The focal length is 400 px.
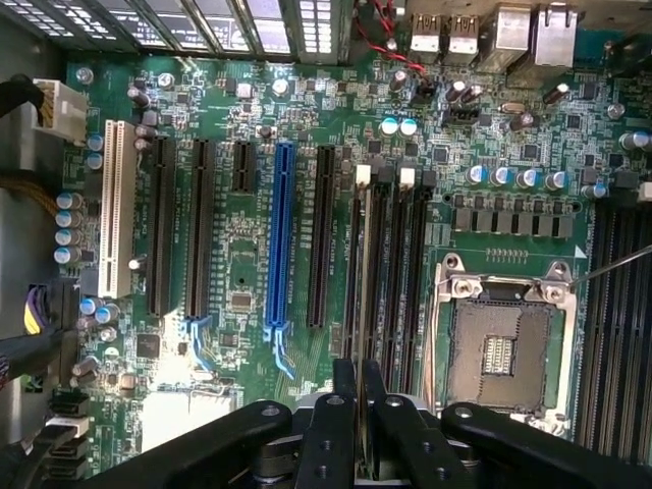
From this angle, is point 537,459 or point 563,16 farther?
point 563,16

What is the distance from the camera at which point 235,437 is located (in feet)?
0.288

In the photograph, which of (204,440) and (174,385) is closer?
(204,440)

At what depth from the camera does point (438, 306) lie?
20.6 centimetres

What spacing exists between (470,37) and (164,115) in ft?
0.506

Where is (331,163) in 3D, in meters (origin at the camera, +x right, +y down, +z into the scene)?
(0.003, -0.042, 0.198)

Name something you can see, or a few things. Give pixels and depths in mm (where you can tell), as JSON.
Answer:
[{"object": "ram", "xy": [364, 276]}, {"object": "processor socket", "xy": [499, 341], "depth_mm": 207}]

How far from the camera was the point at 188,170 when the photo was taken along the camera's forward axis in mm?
206

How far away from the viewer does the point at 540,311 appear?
0.205m

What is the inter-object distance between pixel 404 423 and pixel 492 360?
13.2cm

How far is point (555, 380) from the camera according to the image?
208mm

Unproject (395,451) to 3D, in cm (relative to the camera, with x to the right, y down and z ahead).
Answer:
(1.5, 4.4, 8.7)

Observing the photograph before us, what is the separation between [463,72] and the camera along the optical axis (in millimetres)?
201

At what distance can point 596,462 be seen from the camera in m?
0.080

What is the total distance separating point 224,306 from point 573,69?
216 millimetres

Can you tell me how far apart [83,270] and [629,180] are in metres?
0.280

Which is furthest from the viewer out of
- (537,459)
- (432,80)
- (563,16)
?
(432,80)

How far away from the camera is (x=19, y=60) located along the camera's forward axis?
7.24 inches
